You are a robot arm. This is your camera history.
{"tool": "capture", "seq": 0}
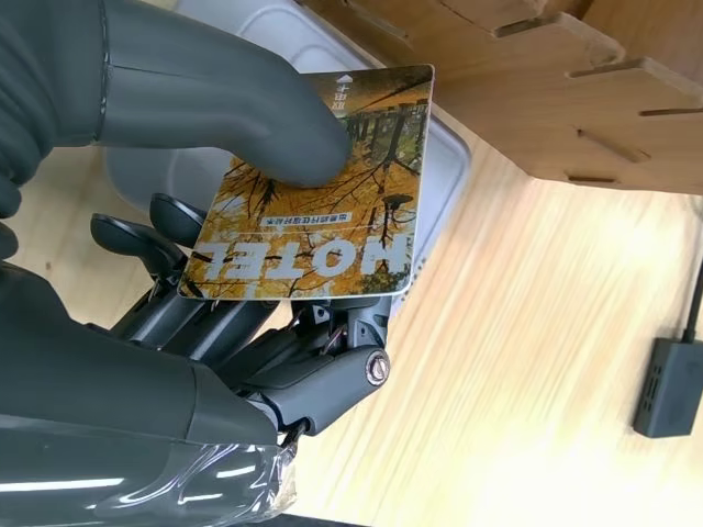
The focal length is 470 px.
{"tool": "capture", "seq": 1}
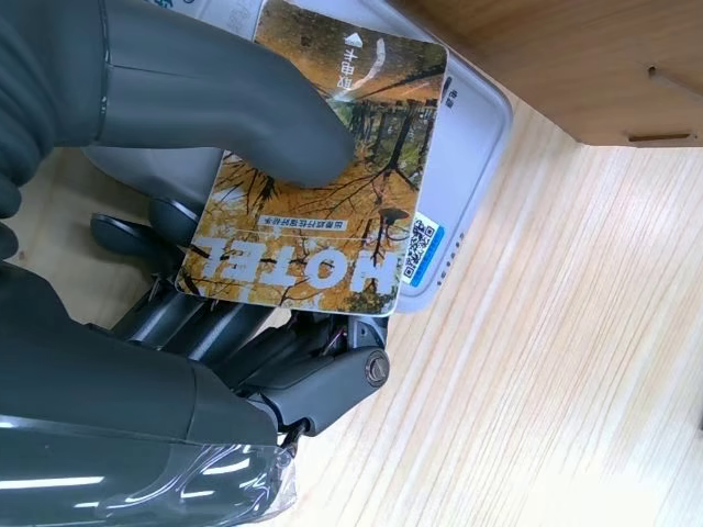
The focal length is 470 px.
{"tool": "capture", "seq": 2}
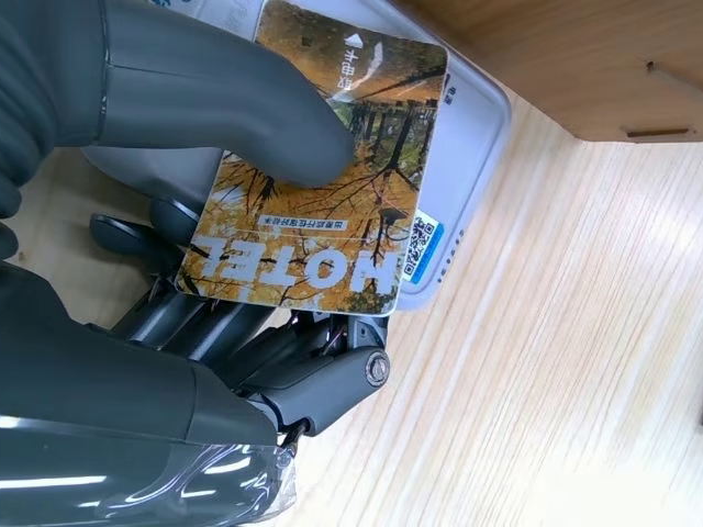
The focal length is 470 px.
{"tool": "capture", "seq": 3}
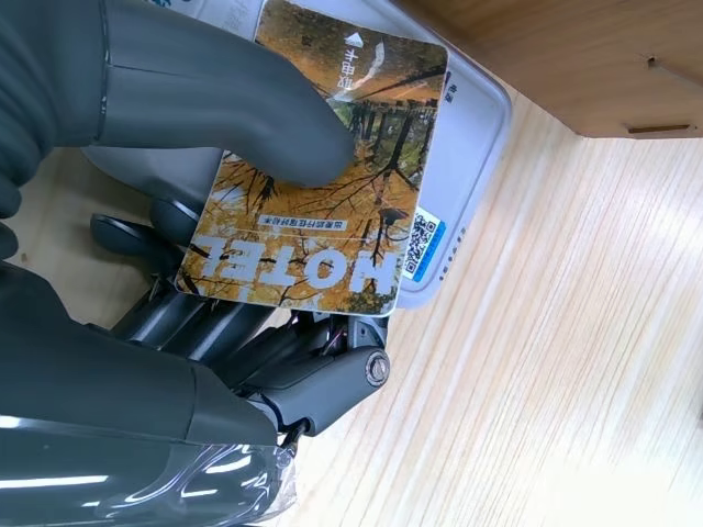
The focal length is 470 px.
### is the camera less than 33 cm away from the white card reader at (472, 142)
Yes

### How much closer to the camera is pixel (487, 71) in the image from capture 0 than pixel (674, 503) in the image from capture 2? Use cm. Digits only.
18.9

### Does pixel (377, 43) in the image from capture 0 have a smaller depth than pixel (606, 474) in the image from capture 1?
Yes

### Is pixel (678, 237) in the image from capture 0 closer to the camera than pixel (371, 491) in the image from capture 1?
No

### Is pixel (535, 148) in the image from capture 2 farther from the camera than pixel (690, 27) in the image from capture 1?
Yes

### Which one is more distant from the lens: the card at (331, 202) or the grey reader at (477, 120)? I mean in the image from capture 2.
grey reader

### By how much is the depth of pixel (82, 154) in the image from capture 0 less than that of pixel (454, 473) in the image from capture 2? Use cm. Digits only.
7.8

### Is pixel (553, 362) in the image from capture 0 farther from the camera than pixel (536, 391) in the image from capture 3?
Yes

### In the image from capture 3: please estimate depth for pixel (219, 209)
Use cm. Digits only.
13.4

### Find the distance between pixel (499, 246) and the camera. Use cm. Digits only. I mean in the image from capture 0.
28.8

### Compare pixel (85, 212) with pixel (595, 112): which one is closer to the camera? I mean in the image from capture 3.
pixel (85, 212)

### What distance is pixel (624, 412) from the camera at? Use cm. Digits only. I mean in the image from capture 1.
31.6

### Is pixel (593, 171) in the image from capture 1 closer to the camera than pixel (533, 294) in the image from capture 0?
Yes

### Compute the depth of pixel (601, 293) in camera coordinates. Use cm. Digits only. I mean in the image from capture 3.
28.4

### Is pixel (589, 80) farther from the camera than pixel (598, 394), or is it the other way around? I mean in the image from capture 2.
pixel (598, 394)

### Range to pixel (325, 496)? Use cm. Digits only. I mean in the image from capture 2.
21.1

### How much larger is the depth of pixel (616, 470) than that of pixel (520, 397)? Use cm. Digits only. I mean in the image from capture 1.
5.9

